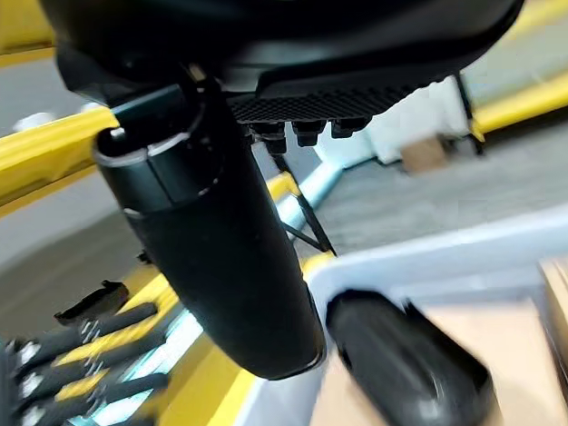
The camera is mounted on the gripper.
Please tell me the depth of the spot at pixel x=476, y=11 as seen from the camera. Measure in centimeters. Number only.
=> 5.2
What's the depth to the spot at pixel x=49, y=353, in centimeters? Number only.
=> 19.2
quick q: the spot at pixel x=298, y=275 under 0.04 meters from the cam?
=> No
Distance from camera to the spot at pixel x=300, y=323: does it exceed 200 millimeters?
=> No
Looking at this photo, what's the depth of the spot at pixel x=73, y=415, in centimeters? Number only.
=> 17.3
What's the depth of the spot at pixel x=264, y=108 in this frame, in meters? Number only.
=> 0.077
